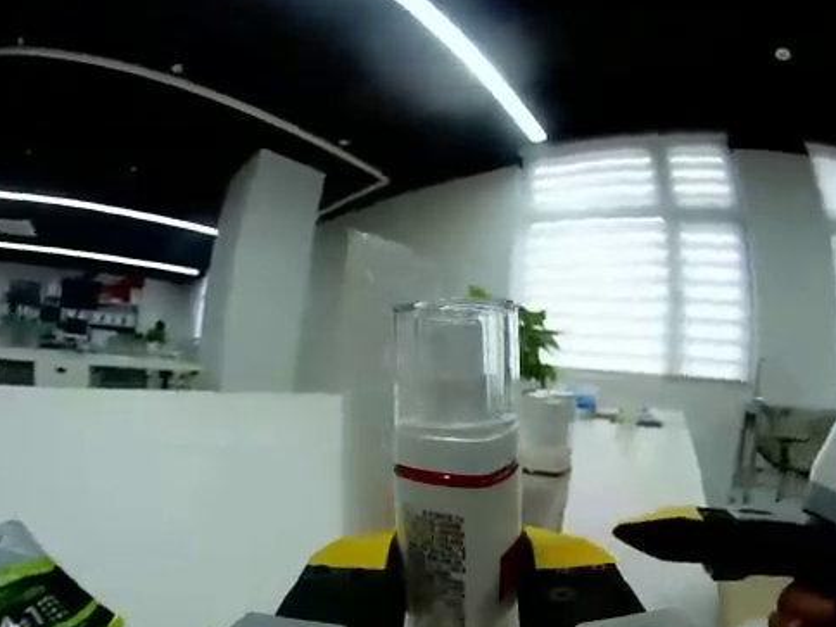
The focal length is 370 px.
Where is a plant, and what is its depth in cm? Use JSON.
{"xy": [534, 334], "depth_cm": 100.3}
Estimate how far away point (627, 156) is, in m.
2.151
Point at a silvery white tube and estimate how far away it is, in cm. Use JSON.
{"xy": [458, 493], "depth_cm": 7.7}
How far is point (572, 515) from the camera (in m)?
0.317
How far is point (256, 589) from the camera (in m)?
0.155
